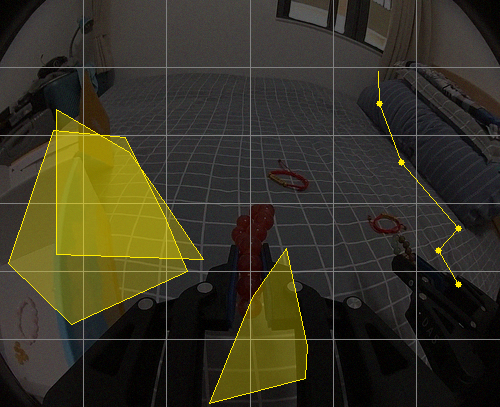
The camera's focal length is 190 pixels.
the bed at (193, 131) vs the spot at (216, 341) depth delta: 32.0 centimeters.
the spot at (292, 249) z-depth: 24.1 centimeters.
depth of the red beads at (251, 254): 10.4 centimeters.
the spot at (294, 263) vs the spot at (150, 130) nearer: The spot at (294, 263).
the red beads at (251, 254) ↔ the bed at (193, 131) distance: 45.9 centimeters.
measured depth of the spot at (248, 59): 83.4 centimeters.
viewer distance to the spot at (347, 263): 22.9 centimeters.
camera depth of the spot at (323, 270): 21.9 centimeters.
